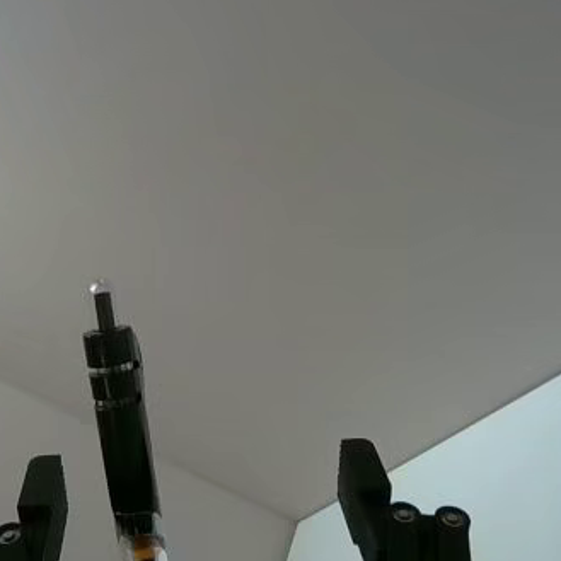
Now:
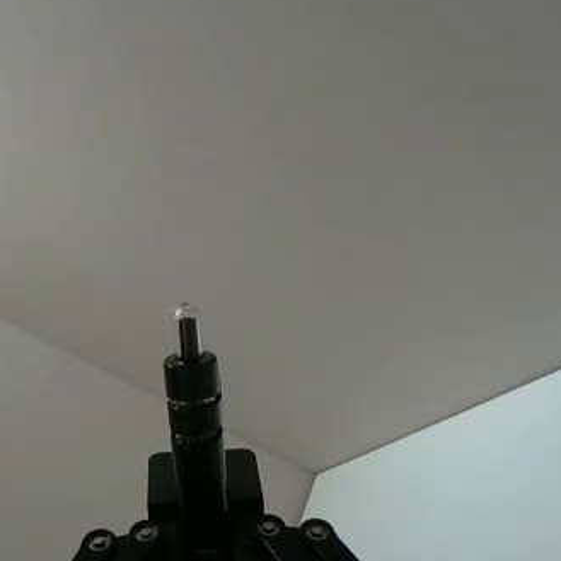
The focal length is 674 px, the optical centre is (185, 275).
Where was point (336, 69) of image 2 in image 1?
[282, 103]
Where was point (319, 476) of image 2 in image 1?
[301, 523]
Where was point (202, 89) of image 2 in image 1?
[160, 128]
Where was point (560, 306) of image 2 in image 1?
[512, 329]
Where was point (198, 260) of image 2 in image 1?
[166, 299]
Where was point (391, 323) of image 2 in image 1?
[355, 355]
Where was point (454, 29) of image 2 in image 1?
[386, 63]
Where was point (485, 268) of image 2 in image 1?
[437, 294]
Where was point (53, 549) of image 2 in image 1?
out of view
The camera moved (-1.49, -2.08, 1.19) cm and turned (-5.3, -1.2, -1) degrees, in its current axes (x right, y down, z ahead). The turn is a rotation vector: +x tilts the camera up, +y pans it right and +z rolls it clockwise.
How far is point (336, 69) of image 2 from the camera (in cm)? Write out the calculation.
Match in image 1: (282, 103)
Lens distortion: small
With the camera's turn undone = (282, 103) rotated by (5.3, 1.2, 1) degrees = (303, 36)
Disparity in x = 303 - 336 = -33 px
Pixels from centre = 303 - 185 = 118 px
Depth = (focal length * move right - pixels from centre * move ahead) / disparity = (674 * (-1.49) - 118 * 1.19) / (-33) = (-1004.26 - 140.42) / (-33) = -1144.68 / (-33) = 34.7 cm
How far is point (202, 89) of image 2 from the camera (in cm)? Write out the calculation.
Match in image 1: (160, 128)
Lens distortion: small
With the camera's turn undone = (160, 128) rotated by (5.3, 1.2, 1) degrees = (177, 61)
Disparity in y = 61 - 89 = -28 px
Pixels from centre = 61 - 275 = -214 px
Depth = (focal length * move down - pixels from centre * move ahead) / disparity = (674 * (-2.08) - (-214) * 1.19) / (-28) = (-1401.92 - (-254.66)) / (-28) = -1147.26 / (-28) = 41.0 cm
